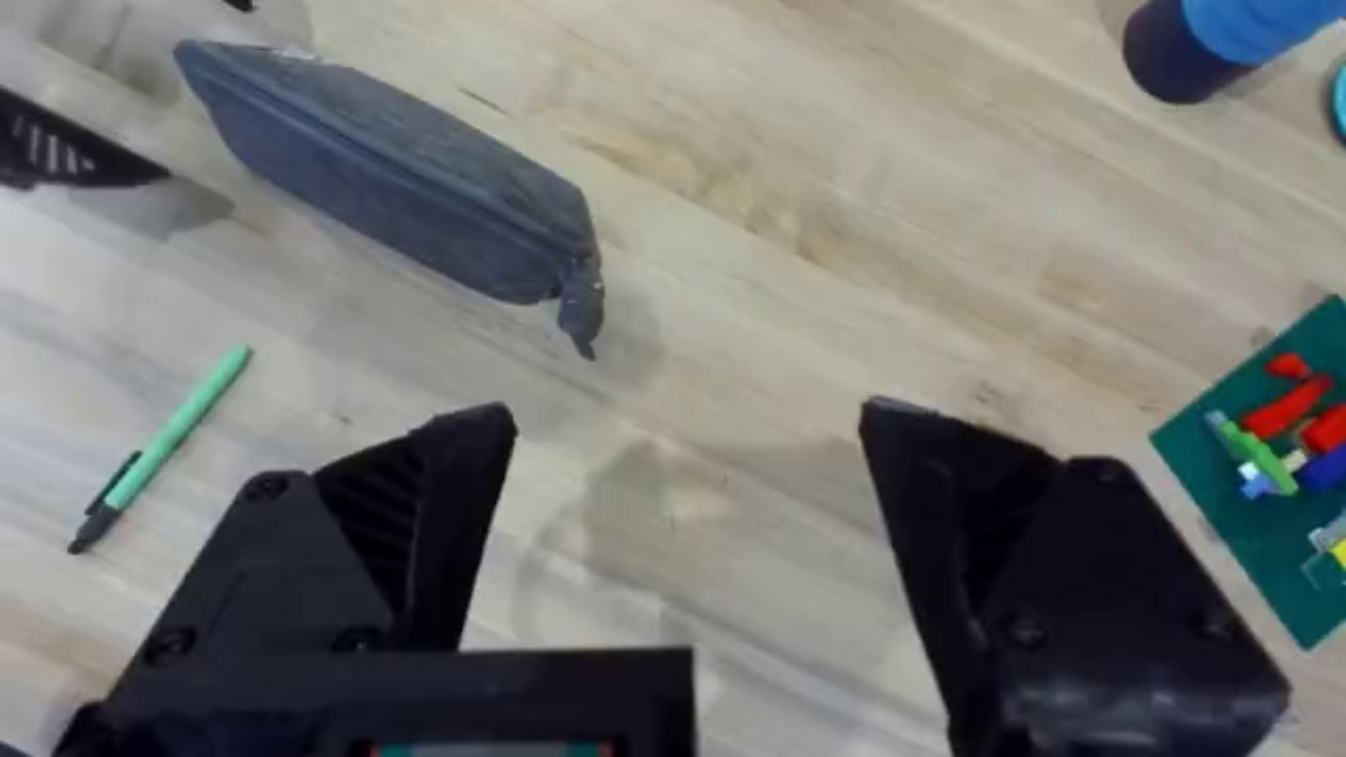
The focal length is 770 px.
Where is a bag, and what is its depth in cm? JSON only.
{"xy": [379, 171], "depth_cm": 37.0}
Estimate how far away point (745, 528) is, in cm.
45.8
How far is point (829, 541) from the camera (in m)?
0.460
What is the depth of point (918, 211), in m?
0.484
